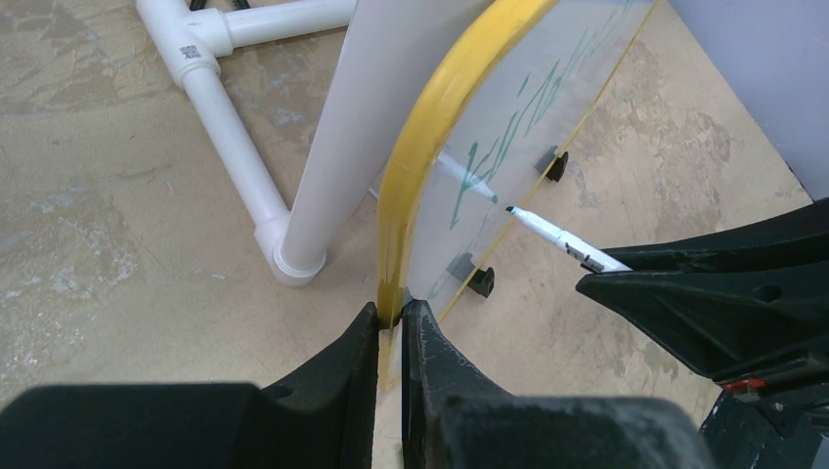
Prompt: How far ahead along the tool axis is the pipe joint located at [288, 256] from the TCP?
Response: 0.087 m

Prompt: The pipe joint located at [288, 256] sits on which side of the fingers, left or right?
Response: Left

